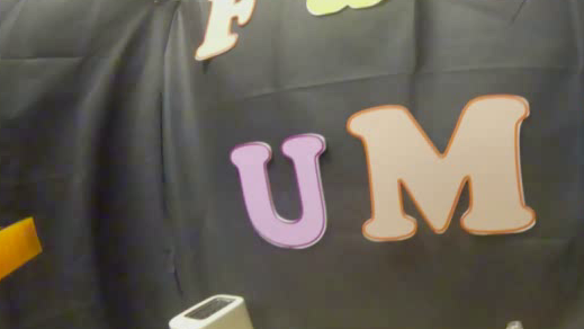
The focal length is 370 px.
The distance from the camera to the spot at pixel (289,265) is 871 mm.
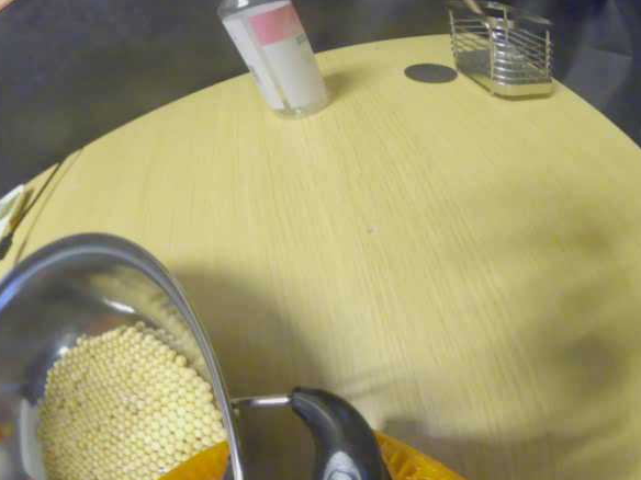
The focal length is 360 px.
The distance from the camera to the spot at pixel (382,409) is 155 mm.
